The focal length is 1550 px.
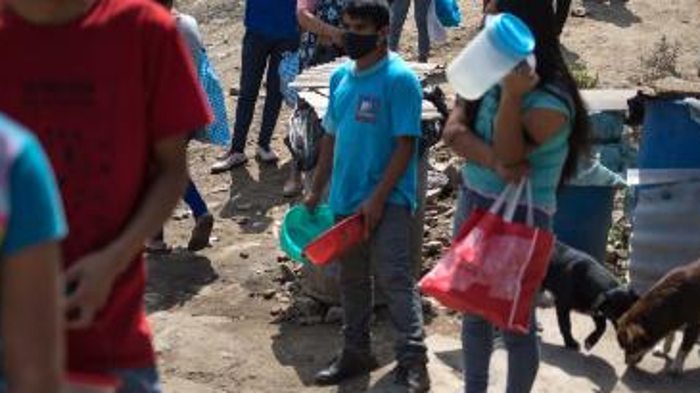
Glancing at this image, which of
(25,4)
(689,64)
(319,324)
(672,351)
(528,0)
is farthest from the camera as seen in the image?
(689,64)

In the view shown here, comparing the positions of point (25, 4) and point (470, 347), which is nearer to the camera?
point (25, 4)

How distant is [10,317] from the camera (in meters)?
2.36

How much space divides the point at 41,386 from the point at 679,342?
189 inches

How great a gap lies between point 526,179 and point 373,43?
142 centimetres

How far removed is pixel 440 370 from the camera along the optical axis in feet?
23.0

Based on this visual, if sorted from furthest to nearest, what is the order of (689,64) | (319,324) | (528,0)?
(689,64) > (319,324) > (528,0)

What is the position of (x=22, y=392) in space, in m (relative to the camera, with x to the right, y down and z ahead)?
(-0.50, 0.30, 2.36)

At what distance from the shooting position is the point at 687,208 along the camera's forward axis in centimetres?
749

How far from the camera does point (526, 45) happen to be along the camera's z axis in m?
5.13

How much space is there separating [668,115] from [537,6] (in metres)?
2.28

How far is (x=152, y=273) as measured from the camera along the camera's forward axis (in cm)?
893

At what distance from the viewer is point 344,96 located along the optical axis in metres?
6.79

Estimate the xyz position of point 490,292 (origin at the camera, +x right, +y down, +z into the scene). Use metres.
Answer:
(0.50, 0.34, 5.53)

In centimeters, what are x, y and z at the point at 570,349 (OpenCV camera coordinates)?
(101, 70, 711)

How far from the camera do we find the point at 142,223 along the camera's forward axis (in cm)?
324

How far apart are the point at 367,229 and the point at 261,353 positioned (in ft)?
4.51

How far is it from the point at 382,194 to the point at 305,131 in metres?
1.98

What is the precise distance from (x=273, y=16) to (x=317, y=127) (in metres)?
2.25

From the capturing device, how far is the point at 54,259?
2393 mm

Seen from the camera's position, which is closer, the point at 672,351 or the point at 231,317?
the point at 672,351

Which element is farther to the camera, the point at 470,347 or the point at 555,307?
the point at 555,307

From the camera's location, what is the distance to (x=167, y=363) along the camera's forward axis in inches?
296
